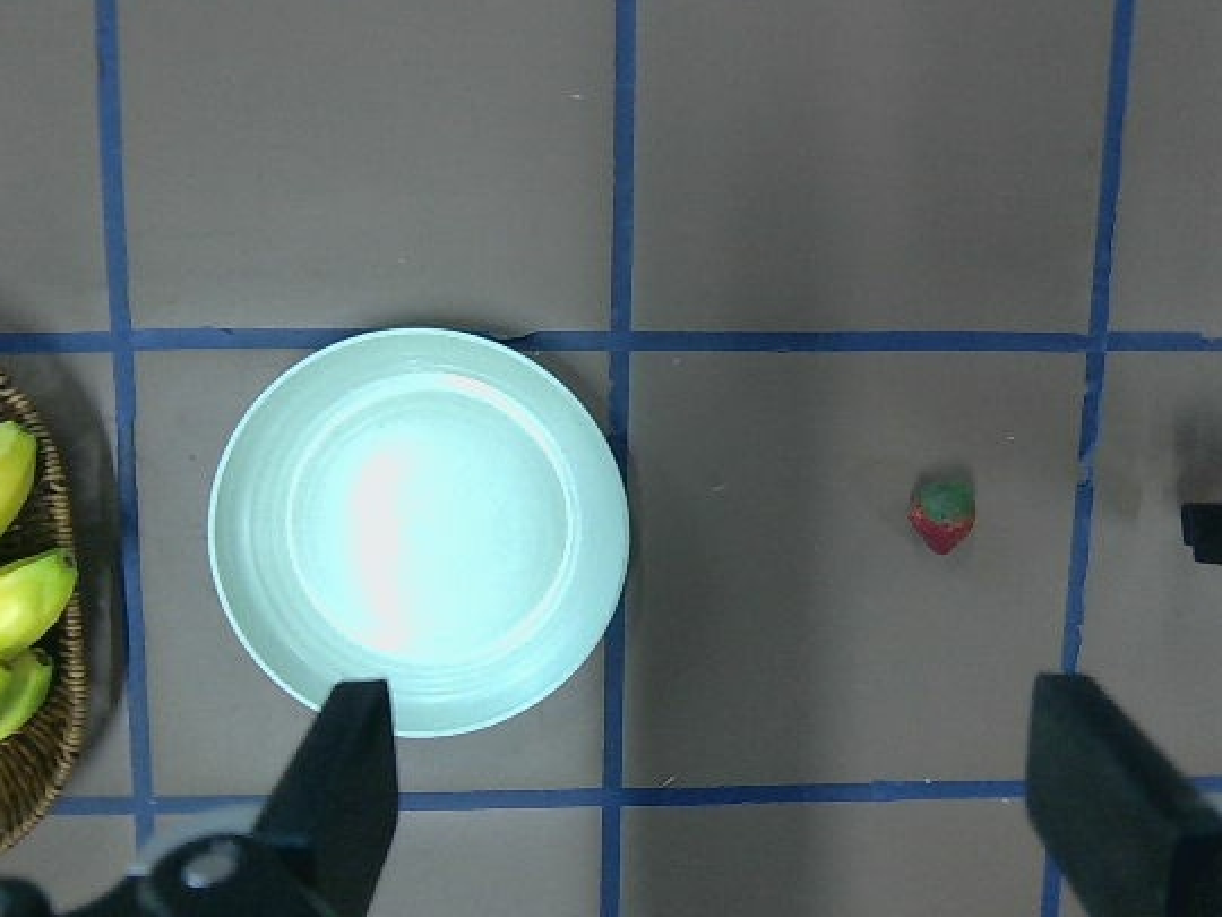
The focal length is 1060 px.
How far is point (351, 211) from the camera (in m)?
0.501
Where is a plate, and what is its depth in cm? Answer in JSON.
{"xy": [422, 524], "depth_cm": 51.6}
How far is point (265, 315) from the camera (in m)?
0.505
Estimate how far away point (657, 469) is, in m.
0.525
